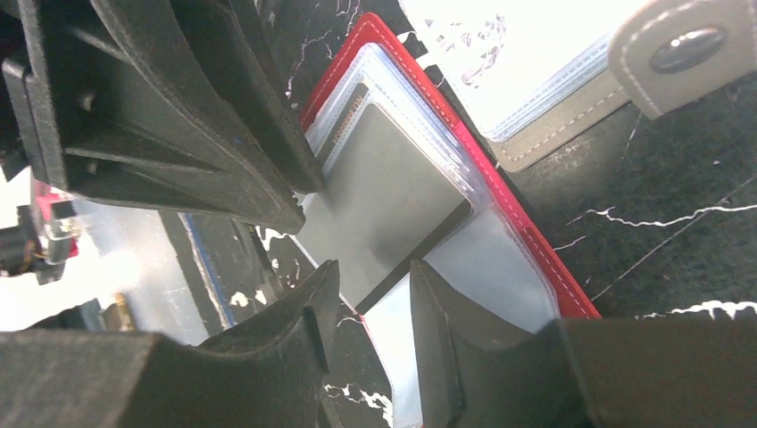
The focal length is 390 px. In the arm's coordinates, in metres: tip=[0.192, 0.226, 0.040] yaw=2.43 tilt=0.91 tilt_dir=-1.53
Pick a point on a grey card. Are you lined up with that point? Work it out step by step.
Grey card: at (387, 209)
Going straight down, the gripper lands at: (385, 253)
Error right in the image ≈ 0.002 m
Error up in the image ≈ 0.019 m
Image right, in the arm's axes = (cos(yaw), sin(yaw)) = (cos(2.43), sin(2.43)) = (-0.757, 0.653)
Image up, in the arm's axes = (-sin(yaw), cos(yaw)) = (-0.653, -0.757)
Move = error right × image right + error up × image up = 0.002 × (-0.757, 0.653) + 0.019 × (-0.653, -0.757) = (-0.014, -0.013) m
New position = tip + move = (0.192, 0.226) + (-0.014, -0.013) = (0.178, 0.213) m
Length of the move = √((-0.014)² + (-0.013)²) = 0.019 m
Lined up (within 0.02 m)? 0.019 < 0.02, so yes
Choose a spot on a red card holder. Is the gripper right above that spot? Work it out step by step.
Red card holder: at (371, 31)
Going straight down, the gripper lands at: (385, 253)
Error right in the image ≈ -0.013 m
Error up in the image ≈ 0.087 m
Image right, in the arm's axes = (cos(yaw), sin(yaw)) = (cos(2.43), sin(2.43)) = (-0.757, 0.653)
Image up, in the arm's axes = (-sin(yaw), cos(yaw)) = (-0.653, -0.757)
Move = error right × image right + error up × image up = -0.013 × (-0.757, 0.653) + 0.087 × (-0.653, -0.757) = (-0.047, -0.074) m
New position = tip + move = (0.192, 0.226) + (-0.047, -0.074) = (0.145, 0.152) m
Length of the move = √((-0.047)² + (-0.074)²) = 0.088 m
Lined up (within 0.02 m)? 0.088 ≥ 0.02, so no
